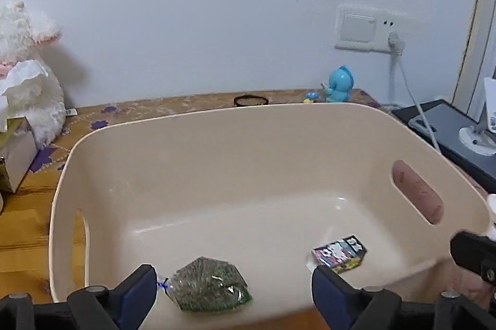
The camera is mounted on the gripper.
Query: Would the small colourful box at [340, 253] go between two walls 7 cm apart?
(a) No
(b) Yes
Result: b
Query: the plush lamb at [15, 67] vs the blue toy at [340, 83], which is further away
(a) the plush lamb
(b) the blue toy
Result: b
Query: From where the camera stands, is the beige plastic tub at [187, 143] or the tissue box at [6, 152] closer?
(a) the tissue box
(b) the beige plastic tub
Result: b
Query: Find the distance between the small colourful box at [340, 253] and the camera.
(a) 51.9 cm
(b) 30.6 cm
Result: b
